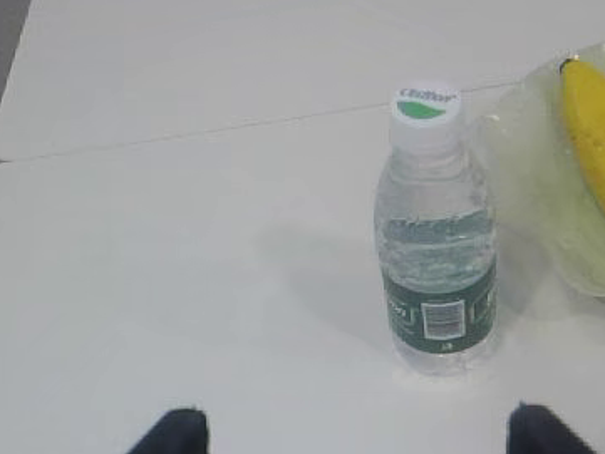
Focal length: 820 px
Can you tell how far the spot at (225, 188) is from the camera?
About 22.7 in.

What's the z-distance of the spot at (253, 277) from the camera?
About 20.4 in.

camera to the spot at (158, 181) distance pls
About 23.4 in.

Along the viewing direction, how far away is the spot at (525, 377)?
About 17.1 in.

